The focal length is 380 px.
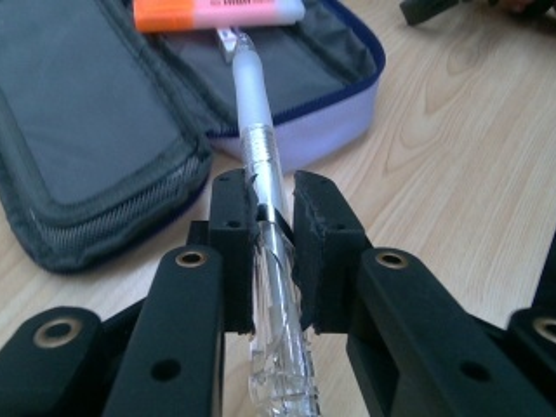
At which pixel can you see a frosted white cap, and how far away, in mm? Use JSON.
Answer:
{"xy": [251, 91], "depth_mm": 167}

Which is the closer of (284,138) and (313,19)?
(284,138)

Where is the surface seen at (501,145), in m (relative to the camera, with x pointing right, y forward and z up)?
(0.155, 0.275, 0.044)

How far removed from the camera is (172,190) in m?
0.180

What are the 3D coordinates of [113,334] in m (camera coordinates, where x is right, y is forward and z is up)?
(-0.030, 0.066, -0.023)

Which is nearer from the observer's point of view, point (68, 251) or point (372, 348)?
point (372, 348)

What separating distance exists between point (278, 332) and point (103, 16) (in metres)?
0.229

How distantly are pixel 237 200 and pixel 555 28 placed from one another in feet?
1.372

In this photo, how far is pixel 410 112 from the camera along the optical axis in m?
0.279

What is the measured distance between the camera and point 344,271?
0.086 metres

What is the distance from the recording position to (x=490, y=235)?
0.232m

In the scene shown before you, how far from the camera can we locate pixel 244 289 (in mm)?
87

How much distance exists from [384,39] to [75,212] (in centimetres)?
27.9

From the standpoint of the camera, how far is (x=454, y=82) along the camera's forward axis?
0.306m

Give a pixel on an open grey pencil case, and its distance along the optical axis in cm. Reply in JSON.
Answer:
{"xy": [77, 113], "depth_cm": 19.8}

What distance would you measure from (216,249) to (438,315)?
45 mm

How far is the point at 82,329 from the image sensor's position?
0.058m

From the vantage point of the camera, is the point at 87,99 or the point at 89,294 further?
the point at 87,99

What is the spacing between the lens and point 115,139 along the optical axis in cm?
19.1
